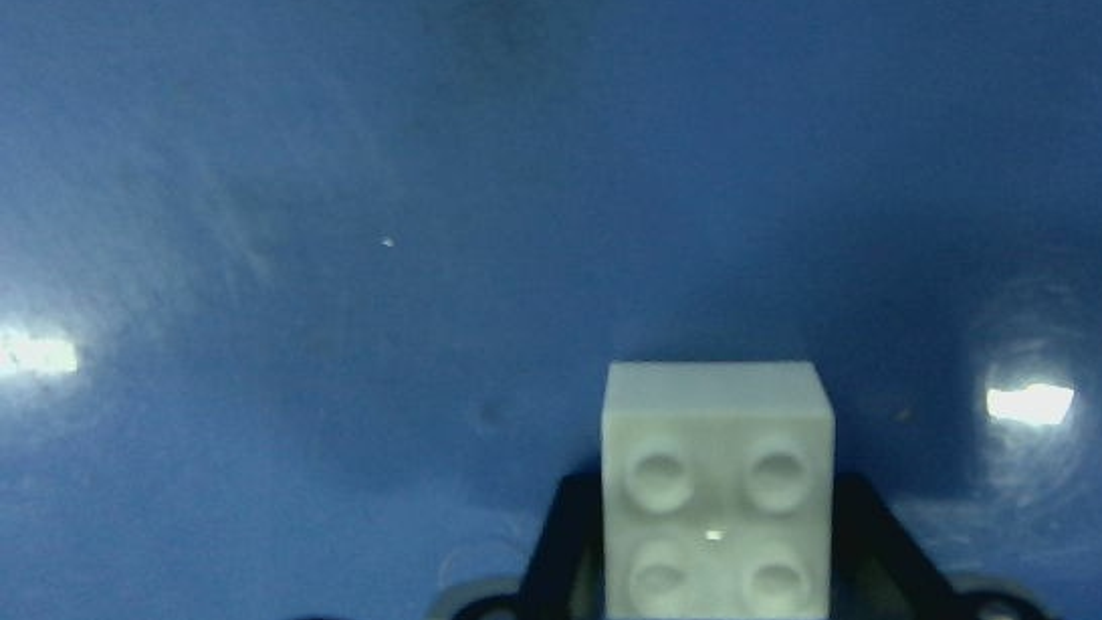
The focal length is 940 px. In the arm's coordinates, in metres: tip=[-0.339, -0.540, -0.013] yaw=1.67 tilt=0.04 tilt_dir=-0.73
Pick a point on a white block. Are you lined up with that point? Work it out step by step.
White block: pixel (715, 487)
Spot straight below the gripper: (723, 521)
Error right in the image: about -0.002 m
Error up in the image: about 0.019 m
Image right, in the arm's axes = (cos(yaw), sin(yaw)) = (cos(1.67), sin(1.67)) = (-0.099, 0.995)
Image up, in the arm's axes = (-sin(yaw), cos(yaw)) = (-0.995, -0.099)
Move = error right * image right + error up * image up = -0.002 * (-0.099, 0.995) + 0.019 * (-0.995, -0.099) = (-0.019, -0.004) m
Target = tip + move = (-0.339, -0.540) + (-0.019, -0.004) = (-0.358, -0.544) m
Length of the move = sqrt((-0.019)^2 + (-0.004)^2) = 0.019 m
Lined up (within 0.02 m)? 0.019 < 0.02, so yes
